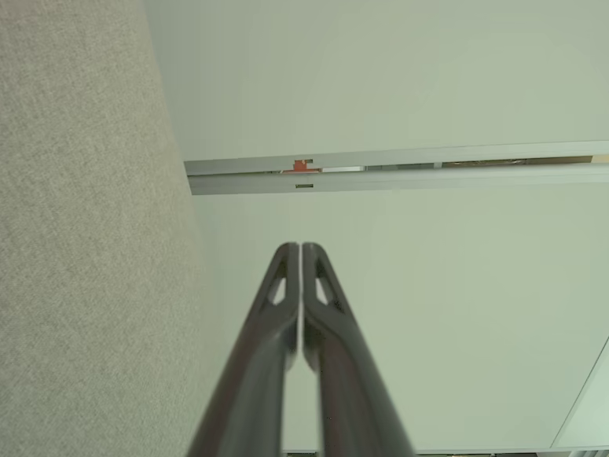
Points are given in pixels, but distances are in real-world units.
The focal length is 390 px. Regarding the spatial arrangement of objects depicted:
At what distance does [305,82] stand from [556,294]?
725mm

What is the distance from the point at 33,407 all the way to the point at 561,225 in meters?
0.90

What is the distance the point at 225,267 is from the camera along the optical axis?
0.86 m

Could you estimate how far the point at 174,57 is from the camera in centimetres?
64.0

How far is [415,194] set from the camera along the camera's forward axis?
0.77 metres

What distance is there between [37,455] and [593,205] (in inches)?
36.29

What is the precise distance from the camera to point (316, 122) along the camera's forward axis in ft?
2.28

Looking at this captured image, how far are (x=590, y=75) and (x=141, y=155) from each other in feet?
2.37

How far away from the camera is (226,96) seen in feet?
2.21

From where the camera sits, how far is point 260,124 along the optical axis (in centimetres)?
69.8

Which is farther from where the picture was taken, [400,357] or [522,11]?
[400,357]

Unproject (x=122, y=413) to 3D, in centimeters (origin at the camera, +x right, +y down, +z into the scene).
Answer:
(-12.6, 12.8, 25.5)

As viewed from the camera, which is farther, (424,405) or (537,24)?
(424,405)

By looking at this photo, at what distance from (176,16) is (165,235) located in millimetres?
448

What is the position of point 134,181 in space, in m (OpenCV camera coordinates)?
(-0.129, -0.036, 0.286)

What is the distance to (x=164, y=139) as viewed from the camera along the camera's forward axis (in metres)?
0.35

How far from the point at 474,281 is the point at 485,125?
1.151ft

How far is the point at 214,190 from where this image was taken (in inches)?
30.38

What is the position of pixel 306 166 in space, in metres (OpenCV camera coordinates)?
(0.004, -0.120, 0.739)

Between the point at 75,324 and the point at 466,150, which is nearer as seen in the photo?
the point at 75,324

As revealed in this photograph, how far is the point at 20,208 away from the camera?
176 mm

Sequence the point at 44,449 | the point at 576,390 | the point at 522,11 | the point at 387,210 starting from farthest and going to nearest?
1. the point at 576,390
2. the point at 387,210
3. the point at 522,11
4. the point at 44,449

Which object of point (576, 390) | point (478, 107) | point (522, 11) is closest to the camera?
point (522, 11)
